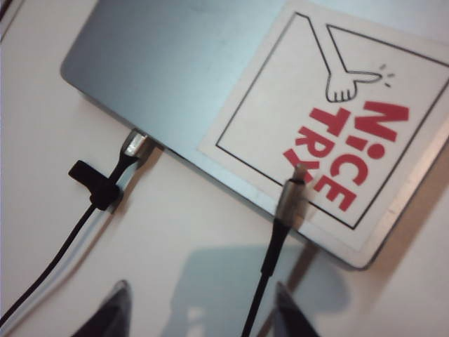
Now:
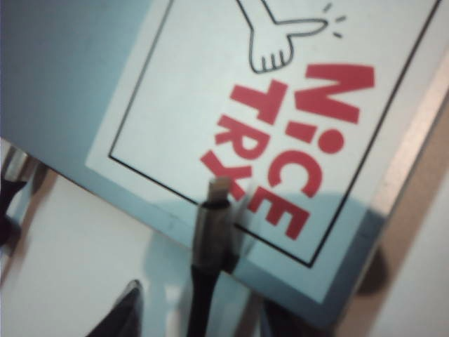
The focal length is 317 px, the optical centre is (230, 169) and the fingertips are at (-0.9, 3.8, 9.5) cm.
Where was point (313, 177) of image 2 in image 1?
[361, 173]
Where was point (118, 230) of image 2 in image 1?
[204, 201]
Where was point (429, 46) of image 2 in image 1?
[444, 102]
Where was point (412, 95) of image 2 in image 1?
[431, 128]
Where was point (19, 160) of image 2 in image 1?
[138, 141]
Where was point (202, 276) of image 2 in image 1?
[281, 226]
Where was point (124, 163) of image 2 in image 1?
[227, 151]
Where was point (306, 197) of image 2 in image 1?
[355, 185]
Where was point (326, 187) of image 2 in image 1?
[370, 180]
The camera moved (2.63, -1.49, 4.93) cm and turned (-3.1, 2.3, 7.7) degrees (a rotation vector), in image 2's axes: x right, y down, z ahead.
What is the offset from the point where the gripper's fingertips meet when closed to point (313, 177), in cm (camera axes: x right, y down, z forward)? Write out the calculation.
In image 1: (361, 173)
Lens distortion: small
Corrected for the turn = (361, 173) rotated by (3.1, -2.3, -7.7) degrees = (345, 139)
Shift in y = 139 − 177 = -38 px
Pixels from centre = 139 − 169 = -30 px
Depth = (focal length × move down − pixels from centre × move ahead) ÷ shift = (317 × (-1.49) − (-30) × 4.93) ÷ (-38) = (-472.33 − (-147.9)) ÷ (-38) = -324.43 ÷ (-38) = 8.5 cm
Right of the camera = (x − centre x) × depth ÷ focal length = (313 − 230) × 8.5 ÷ 317 = 2.2 cm
Down from the camera = (y − centre y) × depth ÷ focal length = (177 − 169) × 8.5 ÷ 317 = 0.2 cm
From the fingertips = (right, down, depth) − fingertips = (2.2, 0.2, 8.5) − (-0.9, 3.8, 9.5) = (3.1, -3.6, -1.0) cm
Between the fingers? no
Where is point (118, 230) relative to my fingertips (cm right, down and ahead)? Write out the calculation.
In image 1: (204, 201)
Lens distortion: small
Corrected for the turn = (204, 201) rotated by (3.1, -2.3, -7.7) degrees = (195, 188)
Shift in x = 195 − 118 = 77 px
Pixels from centre = 195 − 230 = -35 px
Depth = (focal length × move right − pixels from centre × move ahead) ÷ shift = (317 × 2.63 − (-35) × 4.93) ÷ 77 = (833.71 − (-172.55)) ÷ 77 = 1006.26 ÷ 77 = 13.1 cm
Right of the camera = (x − centre x) × depth ÷ focal length = (118 − 230) × 13.1 ÷ 317 = -4.6 cm
Down from the camera = (y − centre y) × depth ÷ focal length = (230 − 169) × 13.1 ÷ 317 = 2.5 cm
From the fingertips = (right, down, depth) − fingertips = (-4.6, 2.5, 13.1) − (-0.9, 3.8, 9.5) = (-3.7, -1.3, 3.6) cm
Between the fingers? no
